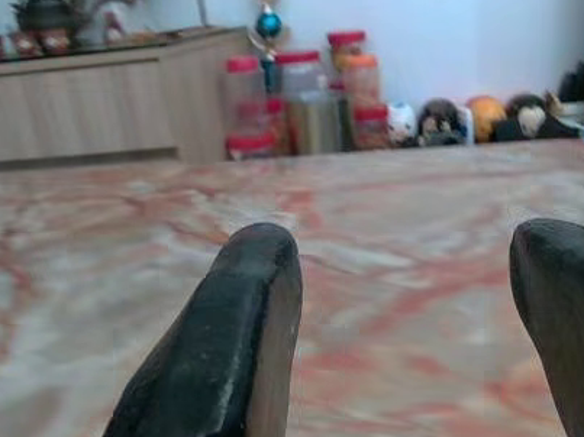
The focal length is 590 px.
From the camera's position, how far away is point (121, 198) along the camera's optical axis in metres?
0.736

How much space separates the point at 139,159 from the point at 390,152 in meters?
0.407

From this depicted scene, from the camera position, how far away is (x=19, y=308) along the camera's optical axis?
1.549 ft

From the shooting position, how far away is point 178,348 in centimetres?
6.6

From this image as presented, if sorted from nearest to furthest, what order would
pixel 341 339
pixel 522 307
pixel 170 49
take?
pixel 522 307 < pixel 341 339 < pixel 170 49

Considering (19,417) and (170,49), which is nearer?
(19,417)

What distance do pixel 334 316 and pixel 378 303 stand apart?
0.034m

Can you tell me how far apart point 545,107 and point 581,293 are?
52.15 inches

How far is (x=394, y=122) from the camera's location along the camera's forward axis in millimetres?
1270

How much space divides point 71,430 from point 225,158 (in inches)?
34.43

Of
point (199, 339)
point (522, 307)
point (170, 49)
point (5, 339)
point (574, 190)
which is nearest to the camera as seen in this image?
point (199, 339)

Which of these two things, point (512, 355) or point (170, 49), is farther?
point (170, 49)

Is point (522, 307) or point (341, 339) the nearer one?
point (522, 307)

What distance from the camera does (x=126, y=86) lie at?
0.906 m

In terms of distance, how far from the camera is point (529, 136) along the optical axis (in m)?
1.178

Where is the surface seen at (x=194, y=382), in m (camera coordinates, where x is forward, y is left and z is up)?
(0.062, 0.010, -0.017)

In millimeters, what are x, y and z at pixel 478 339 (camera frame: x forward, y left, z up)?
(354, -116, -75)

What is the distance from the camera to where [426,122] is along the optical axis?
127.2 centimetres

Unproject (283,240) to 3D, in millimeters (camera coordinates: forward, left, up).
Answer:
(92, 1, -3)

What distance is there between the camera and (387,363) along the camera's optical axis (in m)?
0.344

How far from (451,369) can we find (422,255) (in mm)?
154

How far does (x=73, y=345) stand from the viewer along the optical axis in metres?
0.409

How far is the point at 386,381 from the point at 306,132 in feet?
2.808
